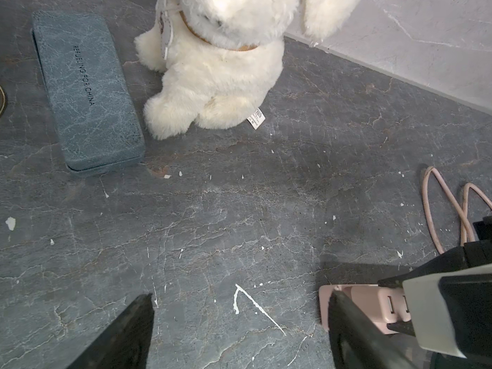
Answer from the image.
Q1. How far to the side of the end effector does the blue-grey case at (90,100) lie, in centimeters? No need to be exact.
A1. left: 14

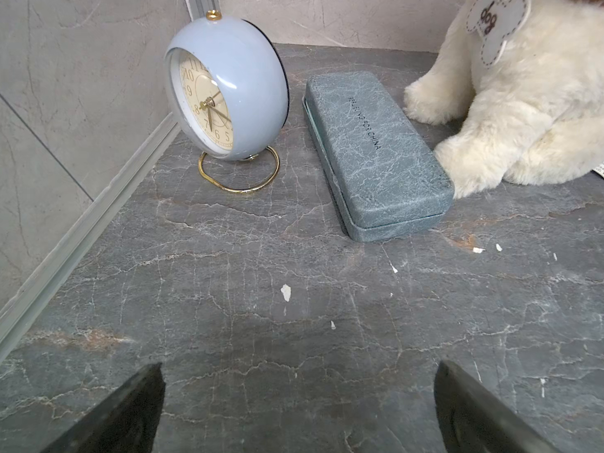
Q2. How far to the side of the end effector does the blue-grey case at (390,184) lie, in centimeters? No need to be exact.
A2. right: 6

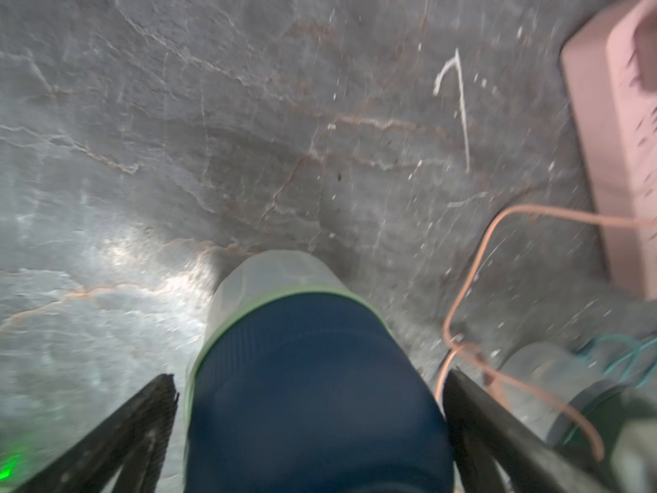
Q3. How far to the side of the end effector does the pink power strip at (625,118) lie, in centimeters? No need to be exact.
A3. right: 20

